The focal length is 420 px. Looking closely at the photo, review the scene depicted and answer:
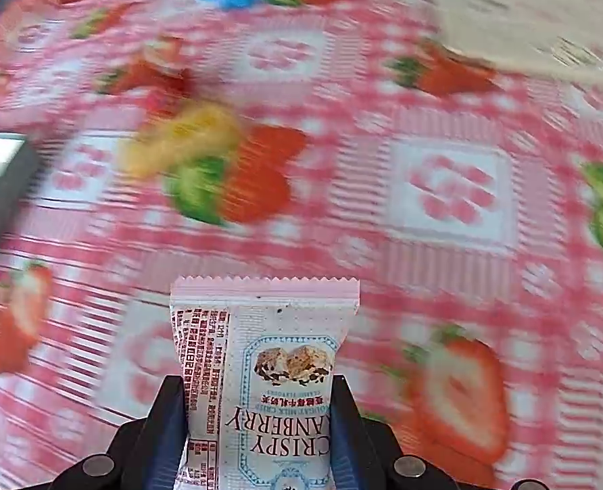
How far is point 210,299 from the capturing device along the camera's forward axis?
0.392ft

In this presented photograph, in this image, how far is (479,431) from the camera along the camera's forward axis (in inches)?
6.06

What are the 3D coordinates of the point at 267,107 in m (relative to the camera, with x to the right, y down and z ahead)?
(-0.021, -0.092, 0.269)

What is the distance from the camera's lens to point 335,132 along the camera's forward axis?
0.248 meters

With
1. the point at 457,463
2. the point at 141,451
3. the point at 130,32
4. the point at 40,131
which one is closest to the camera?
the point at 141,451

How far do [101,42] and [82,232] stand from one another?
26.6 cm

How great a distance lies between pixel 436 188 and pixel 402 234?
36 millimetres

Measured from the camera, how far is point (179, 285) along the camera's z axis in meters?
0.122

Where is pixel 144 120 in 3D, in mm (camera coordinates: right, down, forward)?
(-114, -95, 285)

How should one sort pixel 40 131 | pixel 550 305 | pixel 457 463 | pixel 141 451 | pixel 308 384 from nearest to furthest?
pixel 141 451
pixel 308 384
pixel 457 463
pixel 550 305
pixel 40 131

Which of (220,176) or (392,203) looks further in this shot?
(220,176)

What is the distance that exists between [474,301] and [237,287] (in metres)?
0.118

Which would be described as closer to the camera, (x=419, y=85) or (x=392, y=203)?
(x=392, y=203)

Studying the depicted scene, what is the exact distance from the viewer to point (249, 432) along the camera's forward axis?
0.100 metres

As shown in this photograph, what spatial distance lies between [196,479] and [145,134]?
222mm

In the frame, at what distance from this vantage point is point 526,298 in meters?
0.180

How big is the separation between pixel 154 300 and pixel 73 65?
316 mm

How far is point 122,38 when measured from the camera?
1.216 ft

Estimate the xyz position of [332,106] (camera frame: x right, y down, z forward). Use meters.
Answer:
(0.021, -0.090, 0.260)

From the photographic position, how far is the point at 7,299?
0.224m

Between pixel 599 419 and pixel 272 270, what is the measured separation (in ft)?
0.588

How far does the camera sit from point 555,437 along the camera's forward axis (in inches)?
5.74

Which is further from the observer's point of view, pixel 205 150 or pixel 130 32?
pixel 130 32
